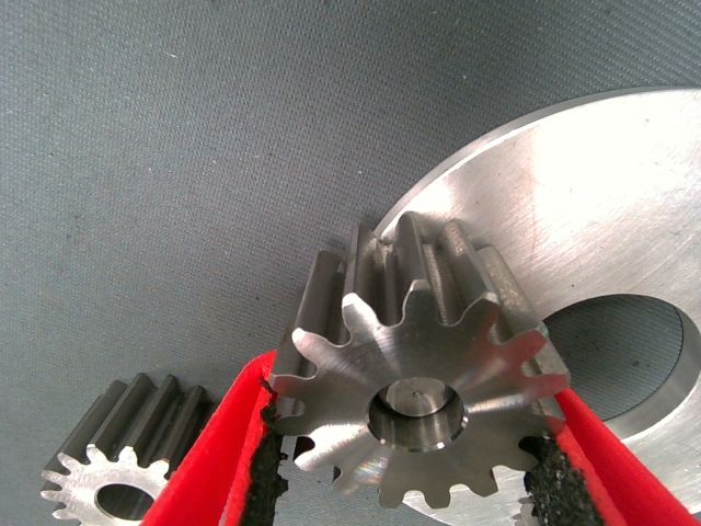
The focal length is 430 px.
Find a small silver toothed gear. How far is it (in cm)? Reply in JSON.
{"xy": [420, 366], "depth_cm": 6.7}
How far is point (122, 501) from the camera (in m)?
0.12
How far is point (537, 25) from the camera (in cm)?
7.9
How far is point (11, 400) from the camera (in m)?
0.13
